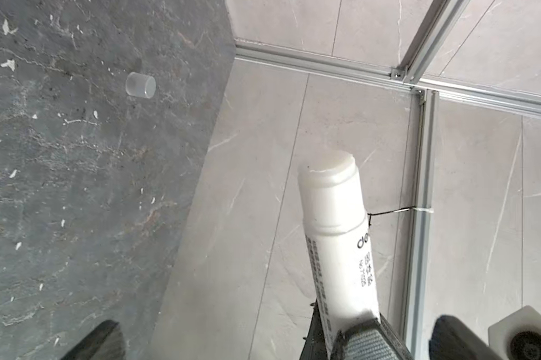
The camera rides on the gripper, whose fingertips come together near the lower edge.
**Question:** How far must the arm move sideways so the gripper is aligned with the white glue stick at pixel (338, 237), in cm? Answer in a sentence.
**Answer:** The sideways correction needed to align the end effector with the white glue stick at pixel (338, 237) is 2.2 cm right.

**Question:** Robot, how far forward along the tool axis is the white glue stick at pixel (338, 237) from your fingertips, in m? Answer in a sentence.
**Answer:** Ignoring sideways offset, the white glue stick at pixel (338, 237) is ahead of the fingertips along the tool axis by 0.037 m.

